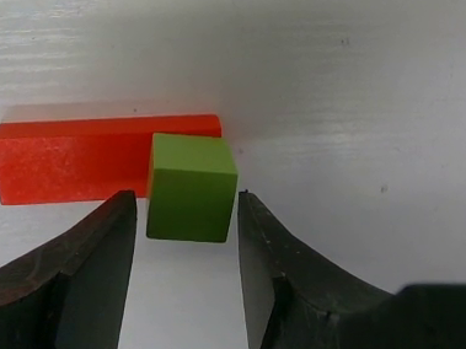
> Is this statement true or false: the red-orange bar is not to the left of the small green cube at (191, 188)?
false
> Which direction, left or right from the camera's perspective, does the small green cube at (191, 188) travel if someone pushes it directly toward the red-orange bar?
left
